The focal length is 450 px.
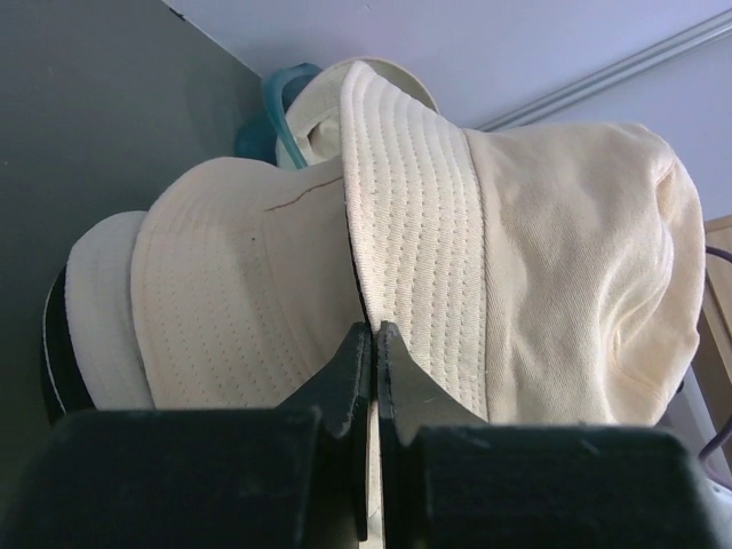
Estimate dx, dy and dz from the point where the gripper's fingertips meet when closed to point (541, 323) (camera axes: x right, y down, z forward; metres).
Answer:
(0.060, -0.002, 0.010)

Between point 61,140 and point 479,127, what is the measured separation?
77.7 centimetres

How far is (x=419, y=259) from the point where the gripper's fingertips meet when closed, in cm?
2.9

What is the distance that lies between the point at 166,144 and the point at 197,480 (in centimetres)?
43.7

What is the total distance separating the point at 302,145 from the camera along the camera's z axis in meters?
0.60

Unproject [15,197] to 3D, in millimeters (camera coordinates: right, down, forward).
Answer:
(-220, -48, 272)

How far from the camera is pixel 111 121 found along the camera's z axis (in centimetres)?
35.9

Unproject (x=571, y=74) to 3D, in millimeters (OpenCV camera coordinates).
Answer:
(370, -372, 821)

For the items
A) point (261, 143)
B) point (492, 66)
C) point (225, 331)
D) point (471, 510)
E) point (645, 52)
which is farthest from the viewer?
point (645, 52)

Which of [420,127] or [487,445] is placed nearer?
[487,445]

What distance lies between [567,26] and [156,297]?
0.75 metres

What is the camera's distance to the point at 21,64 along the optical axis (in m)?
0.31

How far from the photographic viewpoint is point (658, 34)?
770 millimetres

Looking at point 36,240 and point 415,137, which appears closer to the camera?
point 415,137

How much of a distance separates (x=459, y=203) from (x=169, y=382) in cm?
13.6

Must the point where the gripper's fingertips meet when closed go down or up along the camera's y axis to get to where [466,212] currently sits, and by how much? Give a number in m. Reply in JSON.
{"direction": "up", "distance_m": 0.042}

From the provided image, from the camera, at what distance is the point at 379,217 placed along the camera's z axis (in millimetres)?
145

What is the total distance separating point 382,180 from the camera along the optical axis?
148 millimetres

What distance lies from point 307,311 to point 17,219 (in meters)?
0.22

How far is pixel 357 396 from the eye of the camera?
8.5cm

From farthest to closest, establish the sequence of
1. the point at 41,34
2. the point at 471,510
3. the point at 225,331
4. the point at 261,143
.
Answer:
the point at 261,143
the point at 41,34
the point at 225,331
the point at 471,510

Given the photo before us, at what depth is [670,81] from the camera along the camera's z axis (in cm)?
80.4

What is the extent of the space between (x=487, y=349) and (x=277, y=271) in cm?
9.2

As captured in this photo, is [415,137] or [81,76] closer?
[415,137]

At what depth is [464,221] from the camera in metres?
0.16

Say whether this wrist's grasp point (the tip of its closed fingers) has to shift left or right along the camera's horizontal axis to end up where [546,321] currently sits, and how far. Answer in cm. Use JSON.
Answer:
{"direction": "right", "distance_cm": 6.1}

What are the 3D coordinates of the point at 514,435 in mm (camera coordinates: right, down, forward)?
(11, 12, 33)
